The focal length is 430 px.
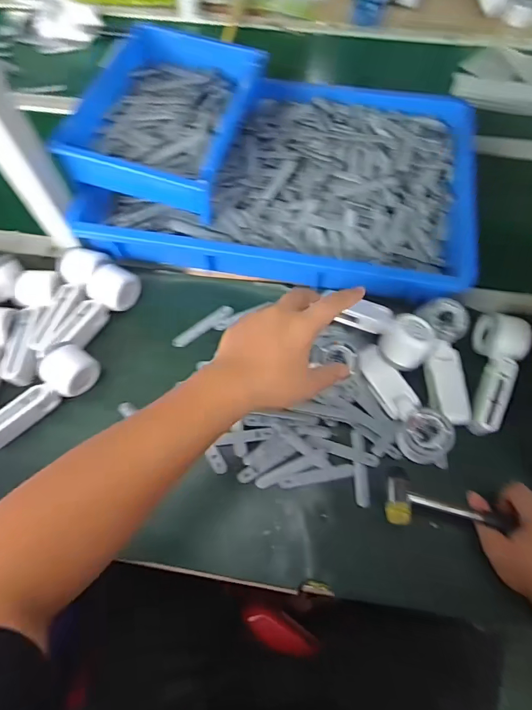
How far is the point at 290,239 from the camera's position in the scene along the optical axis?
25.07 inches

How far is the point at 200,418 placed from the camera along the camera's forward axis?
34.6cm

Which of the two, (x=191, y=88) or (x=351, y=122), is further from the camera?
(x=351, y=122)

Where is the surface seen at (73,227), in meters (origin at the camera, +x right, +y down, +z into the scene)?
(-0.280, -0.185, 0.619)

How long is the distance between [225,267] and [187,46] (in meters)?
0.37

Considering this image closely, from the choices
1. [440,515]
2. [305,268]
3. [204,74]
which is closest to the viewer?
[440,515]

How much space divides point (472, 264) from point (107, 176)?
0.51 m

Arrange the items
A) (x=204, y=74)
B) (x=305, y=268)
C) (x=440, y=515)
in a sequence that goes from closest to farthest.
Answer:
1. (x=440, y=515)
2. (x=305, y=268)
3. (x=204, y=74)

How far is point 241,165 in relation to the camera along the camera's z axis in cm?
67.1

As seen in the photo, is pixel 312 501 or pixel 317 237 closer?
pixel 312 501

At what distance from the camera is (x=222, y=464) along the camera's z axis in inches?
21.45

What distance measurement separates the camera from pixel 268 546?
20.26 inches

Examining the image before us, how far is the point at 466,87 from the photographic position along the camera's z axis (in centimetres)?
87.9

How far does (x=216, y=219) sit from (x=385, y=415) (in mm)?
371

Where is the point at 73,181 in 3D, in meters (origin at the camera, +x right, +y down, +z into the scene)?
(-0.273, -0.246, 0.604)

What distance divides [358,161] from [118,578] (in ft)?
2.29

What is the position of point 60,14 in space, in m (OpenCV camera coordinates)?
(-0.456, -0.756, 0.945)

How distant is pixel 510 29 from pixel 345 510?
111.7 centimetres

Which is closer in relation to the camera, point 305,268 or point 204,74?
point 305,268

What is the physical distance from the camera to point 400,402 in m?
0.55

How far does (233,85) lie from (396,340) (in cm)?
47.1

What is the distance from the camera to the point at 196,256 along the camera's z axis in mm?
622

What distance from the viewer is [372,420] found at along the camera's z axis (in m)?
0.57
